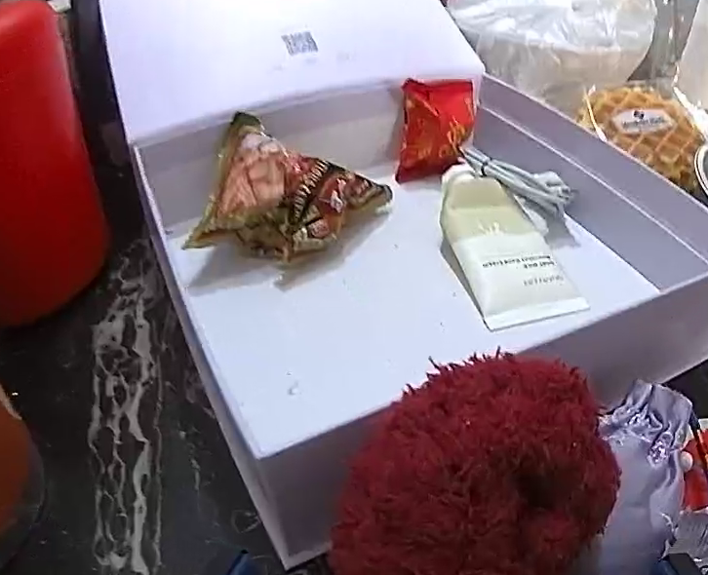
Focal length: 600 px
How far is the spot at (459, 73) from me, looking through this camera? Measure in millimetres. Maybe 363 mm.
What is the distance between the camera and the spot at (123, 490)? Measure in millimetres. I'd say 205 mm.
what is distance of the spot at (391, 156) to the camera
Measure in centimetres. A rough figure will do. It's about 38 cm away.
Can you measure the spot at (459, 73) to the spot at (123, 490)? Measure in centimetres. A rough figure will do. 30 cm
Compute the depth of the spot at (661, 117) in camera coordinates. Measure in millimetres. Around 338 mm.
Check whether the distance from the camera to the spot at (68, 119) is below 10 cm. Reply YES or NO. NO
